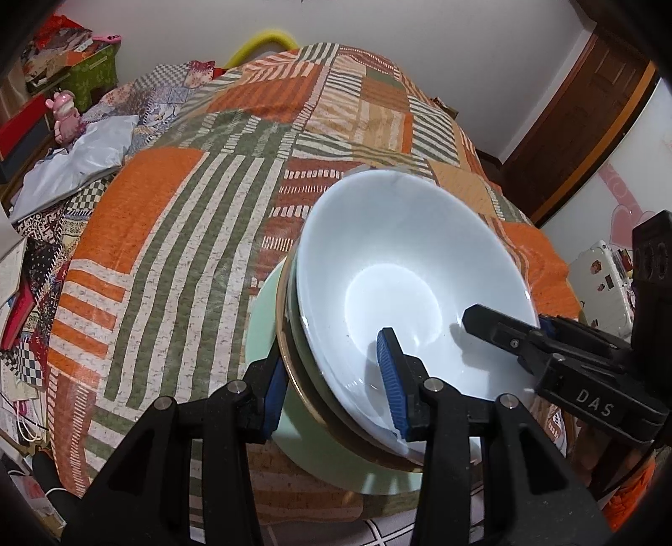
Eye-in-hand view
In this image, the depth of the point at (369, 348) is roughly 12.9 cm.
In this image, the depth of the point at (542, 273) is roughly 26.7 cm.
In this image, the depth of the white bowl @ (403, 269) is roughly 15.9 cm.
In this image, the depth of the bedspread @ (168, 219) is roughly 19.7 cm.
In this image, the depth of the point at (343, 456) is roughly 11.4 cm.
